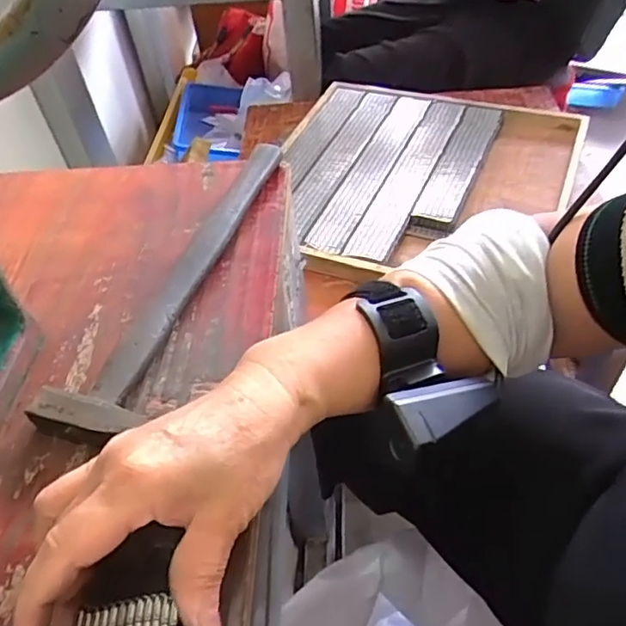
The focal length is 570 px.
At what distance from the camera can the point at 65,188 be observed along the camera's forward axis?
0.48m

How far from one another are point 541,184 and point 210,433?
68.9 centimetres

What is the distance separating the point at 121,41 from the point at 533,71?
887mm

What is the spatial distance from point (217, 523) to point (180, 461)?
0.03 metres

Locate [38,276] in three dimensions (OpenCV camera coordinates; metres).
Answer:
(-0.197, -0.026, 0.411)

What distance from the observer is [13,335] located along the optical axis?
0.35 metres

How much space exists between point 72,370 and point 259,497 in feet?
0.55

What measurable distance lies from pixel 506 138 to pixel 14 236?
0.69m

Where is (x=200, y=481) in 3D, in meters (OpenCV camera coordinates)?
(-0.045, 0.067, 0.229)

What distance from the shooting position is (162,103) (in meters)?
1.57

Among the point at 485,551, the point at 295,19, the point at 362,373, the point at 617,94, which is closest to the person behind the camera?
the point at 362,373

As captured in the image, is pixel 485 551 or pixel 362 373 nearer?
pixel 362 373

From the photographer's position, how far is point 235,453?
0.24 m

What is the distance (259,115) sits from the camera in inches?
38.57

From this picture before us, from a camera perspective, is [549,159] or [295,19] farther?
[295,19]

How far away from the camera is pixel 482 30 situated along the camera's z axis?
1.05 m

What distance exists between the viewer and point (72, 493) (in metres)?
0.25

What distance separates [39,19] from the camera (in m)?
0.28

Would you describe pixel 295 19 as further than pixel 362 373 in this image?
Yes

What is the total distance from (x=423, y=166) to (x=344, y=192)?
12.3cm

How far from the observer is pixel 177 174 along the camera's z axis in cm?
48.3

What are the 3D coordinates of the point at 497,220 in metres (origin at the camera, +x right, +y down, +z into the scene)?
(0.110, -0.055, 0.342)

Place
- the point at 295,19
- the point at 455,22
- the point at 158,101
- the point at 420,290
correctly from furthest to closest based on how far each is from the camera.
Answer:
the point at 158,101
the point at 455,22
the point at 295,19
the point at 420,290
